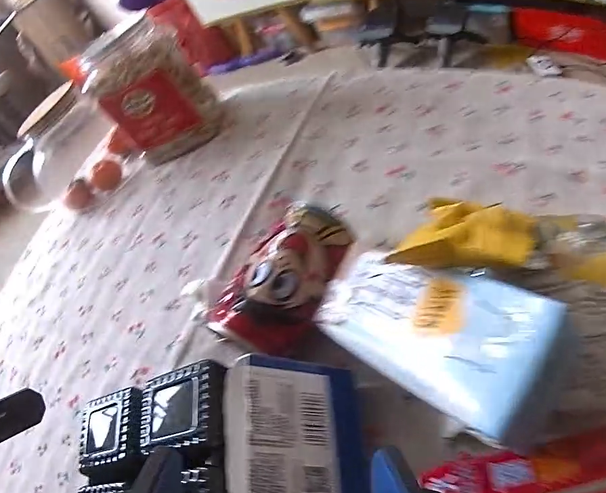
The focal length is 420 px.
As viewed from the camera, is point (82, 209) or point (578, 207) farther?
point (82, 209)

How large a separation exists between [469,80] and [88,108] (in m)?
0.39

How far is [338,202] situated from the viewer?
29.7 cm

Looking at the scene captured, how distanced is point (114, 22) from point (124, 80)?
1.80 metres

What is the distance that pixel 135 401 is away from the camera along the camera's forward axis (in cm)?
20.0

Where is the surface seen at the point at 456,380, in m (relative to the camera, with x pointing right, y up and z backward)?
(0.052, -0.043, -0.128)

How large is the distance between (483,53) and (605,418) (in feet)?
3.60

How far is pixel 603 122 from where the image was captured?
0.859 ft

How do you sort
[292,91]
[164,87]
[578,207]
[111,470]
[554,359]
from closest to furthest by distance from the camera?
[554,359]
[111,470]
[578,207]
[164,87]
[292,91]

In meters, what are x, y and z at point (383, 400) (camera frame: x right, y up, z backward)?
(0.042, -0.076, -0.197)

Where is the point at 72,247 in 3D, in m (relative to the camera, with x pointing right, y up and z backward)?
(-0.247, 0.010, -0.405)

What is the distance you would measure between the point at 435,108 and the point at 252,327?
248mm

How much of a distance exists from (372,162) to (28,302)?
1.227 ft

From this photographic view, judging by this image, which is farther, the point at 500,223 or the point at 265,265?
the point at 265,265

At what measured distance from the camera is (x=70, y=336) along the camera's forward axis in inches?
12.38

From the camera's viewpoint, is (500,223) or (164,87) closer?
(500,223)

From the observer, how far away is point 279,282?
0.21 metres

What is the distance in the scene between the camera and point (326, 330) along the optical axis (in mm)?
194

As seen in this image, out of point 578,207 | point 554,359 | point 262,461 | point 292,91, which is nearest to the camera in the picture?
point 554,359

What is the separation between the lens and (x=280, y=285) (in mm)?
208

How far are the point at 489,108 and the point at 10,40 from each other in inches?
89.96

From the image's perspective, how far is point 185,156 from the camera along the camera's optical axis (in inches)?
16.46

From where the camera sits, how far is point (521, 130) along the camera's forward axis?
283 millimetres
